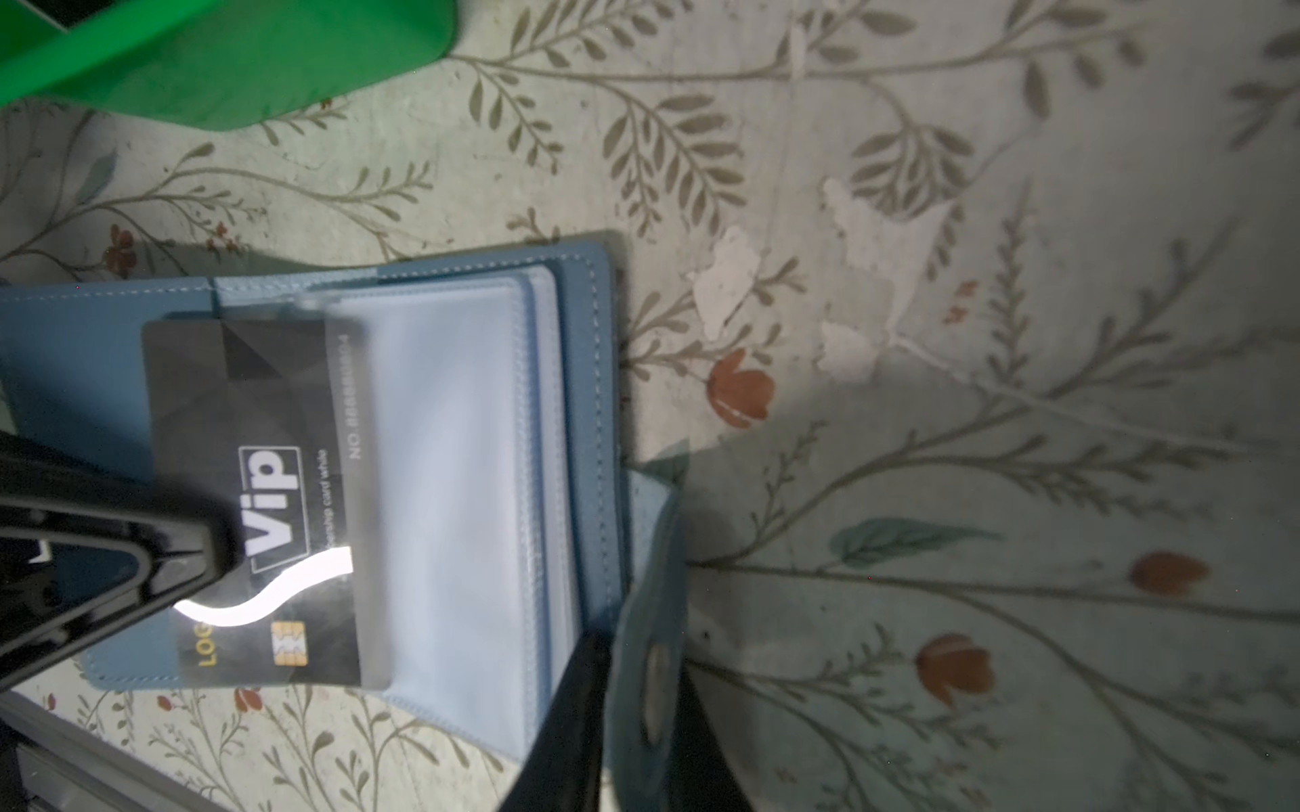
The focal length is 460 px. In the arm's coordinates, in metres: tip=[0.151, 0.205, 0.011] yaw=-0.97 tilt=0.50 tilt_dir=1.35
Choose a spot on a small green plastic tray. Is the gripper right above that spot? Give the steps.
Small green plastic tray: pixel (200, 63)
Spot straight below the gripper: (629, 645)
Offset right in the image: about -0.072 m
Offset up in the image: about 0.107 m
Image right, in the arm's axes = (cos(yaw), sin(yaw)) = (cos(-0.97), sin(-0.97)) = (0.565, -0.825)
Image up, in the arm's axes = (-sin(yaw), cos(yaw)) = (0.825, 0.565)
Move = offset right * image right + offset up * image up = -0.072 * (0.565, -0.825) + 0.107 * (0.825, 0.565) = (0.048, 0.120) m
Goal = tip + move = (0.151, 0.205) + (0.048, 0.120) = (0.199, 0.325) m
Length of the move = sqrt(0.048^2 + 0.120^2) = 0.129 m
Lined up (within 0.02 m)? 0.129 >= 0.02, so no
